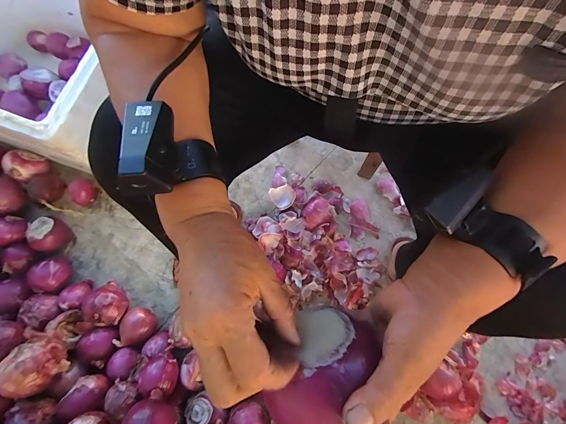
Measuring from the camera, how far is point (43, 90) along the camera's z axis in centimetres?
80.2

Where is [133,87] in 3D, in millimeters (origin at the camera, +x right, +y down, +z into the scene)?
(-134, -111, 245)

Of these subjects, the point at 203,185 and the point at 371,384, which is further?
the point at 203,185

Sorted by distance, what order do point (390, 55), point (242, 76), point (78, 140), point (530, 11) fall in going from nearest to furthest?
point (530, 11), point (390, 55), point (242, 76), point (78, 140)

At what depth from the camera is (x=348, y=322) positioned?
225 millimetres

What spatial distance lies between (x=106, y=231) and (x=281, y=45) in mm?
744

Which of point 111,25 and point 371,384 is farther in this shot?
point 111,25

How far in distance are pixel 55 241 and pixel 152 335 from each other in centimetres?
35.6

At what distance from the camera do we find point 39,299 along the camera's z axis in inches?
25.18

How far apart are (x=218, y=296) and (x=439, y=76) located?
0.744ft

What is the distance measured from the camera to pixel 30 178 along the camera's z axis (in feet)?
2.396

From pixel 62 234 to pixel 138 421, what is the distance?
0.503 metres

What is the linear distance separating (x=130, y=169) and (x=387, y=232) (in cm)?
67.9

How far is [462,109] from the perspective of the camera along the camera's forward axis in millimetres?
230

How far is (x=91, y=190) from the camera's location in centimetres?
75.3

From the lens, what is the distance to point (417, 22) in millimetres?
183

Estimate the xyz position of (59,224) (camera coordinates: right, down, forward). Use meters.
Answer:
(-0.579, 0.032, 0.710)

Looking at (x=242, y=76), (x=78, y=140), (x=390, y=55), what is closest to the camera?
(x=390, y=55)

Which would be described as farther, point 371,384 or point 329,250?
point 329,250

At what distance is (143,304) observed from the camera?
69.5 centimetres

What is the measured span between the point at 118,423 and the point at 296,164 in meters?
0.702

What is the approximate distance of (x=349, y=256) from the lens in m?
0.685

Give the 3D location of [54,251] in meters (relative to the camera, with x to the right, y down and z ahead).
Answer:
(-0.591, 0.103, 0.708)
